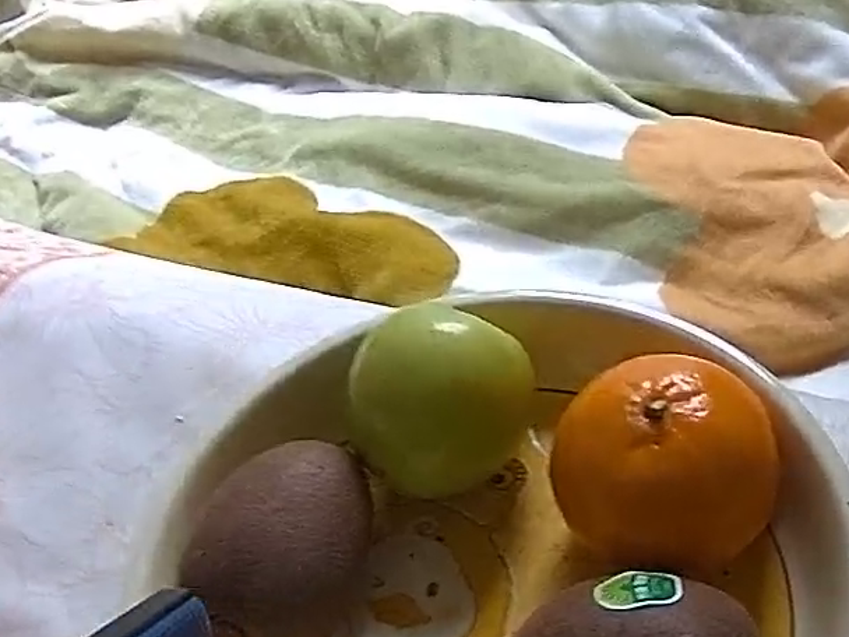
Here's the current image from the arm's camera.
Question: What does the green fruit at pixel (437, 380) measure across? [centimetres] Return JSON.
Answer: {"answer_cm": 5.2}

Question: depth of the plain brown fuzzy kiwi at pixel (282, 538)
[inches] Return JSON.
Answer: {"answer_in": 10.5}

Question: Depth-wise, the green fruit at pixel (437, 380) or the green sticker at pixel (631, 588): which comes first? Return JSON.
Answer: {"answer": "green sticker"}

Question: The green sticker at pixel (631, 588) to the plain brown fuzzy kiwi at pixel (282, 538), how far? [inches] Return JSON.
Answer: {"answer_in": 3.6}

